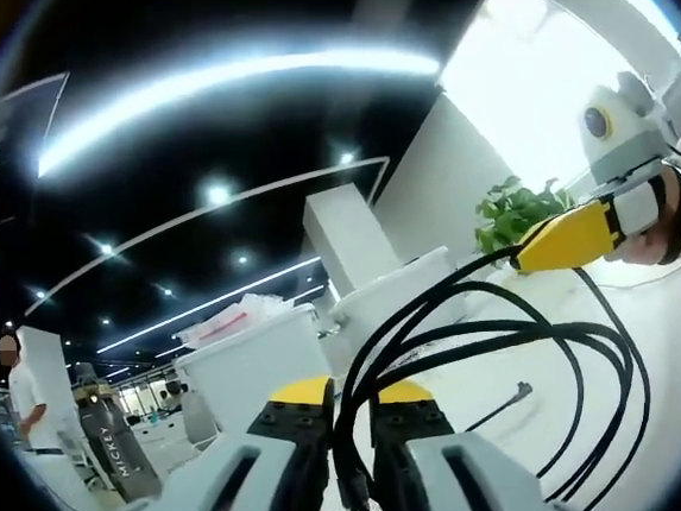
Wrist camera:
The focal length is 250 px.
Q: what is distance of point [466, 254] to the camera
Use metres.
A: It's about 3.03 m away.
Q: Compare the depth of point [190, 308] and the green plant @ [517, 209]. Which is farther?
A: Point [190, 308] lies farther out.
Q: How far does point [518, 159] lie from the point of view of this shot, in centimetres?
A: It's roughly 193 cm from the lens.
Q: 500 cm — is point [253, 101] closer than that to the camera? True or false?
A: true
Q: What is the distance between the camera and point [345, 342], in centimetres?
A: Somewhere near 81 cm.
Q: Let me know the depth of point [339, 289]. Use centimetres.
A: I'd estimate 349 cm.
